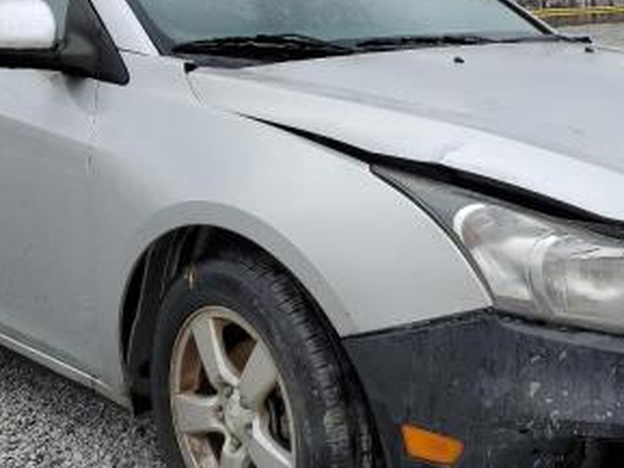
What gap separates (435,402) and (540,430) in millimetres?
199

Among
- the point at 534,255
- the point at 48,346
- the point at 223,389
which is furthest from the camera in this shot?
the point at 48,346

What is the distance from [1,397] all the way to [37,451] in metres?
0.46

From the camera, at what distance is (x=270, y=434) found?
235cm

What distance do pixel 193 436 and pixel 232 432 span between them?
0.57 ft

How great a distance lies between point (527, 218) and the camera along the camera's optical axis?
6.39 feet

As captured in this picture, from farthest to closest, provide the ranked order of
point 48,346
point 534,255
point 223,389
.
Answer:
point 48,346, point 223,389, point 534,255

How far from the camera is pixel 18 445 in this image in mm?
3168

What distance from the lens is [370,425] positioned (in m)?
2.18

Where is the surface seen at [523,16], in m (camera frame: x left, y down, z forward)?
(-0.71, -0.73, 3.68)

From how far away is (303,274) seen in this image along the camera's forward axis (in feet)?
7.07

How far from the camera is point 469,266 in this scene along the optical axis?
1955mm

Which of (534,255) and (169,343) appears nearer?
(534,255)

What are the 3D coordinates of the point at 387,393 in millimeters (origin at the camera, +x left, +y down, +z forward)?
(-142, 301, 2060)

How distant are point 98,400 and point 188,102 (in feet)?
4.49

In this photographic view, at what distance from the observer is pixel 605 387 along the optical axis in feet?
6.15

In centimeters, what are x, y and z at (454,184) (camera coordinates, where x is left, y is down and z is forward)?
(-26, -9, 202)

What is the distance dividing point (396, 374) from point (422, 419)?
96 mm

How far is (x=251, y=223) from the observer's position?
7.34 feet

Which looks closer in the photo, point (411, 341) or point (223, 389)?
point (411, 341)

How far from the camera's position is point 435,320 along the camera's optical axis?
1979 mm

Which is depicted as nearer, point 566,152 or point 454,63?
point 566,152

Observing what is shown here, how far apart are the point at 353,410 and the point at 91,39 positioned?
1.15m
